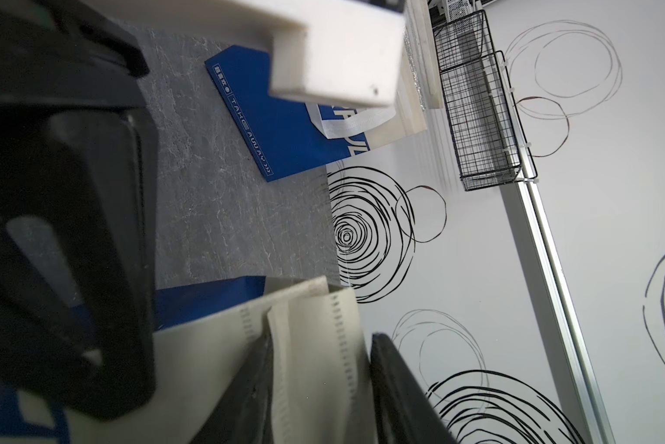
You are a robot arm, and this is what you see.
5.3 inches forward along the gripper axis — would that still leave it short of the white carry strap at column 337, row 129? Yes
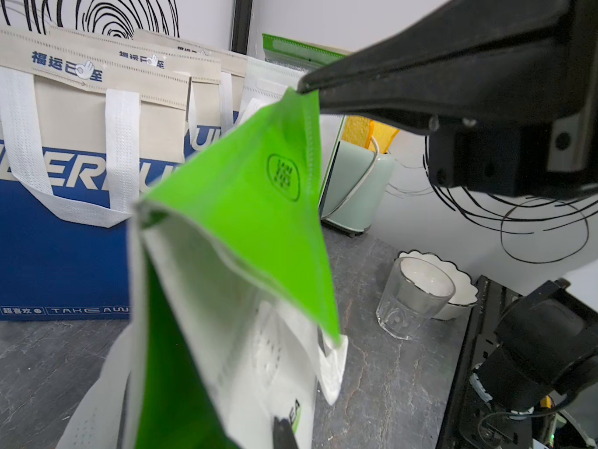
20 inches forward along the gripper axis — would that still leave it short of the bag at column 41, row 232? No
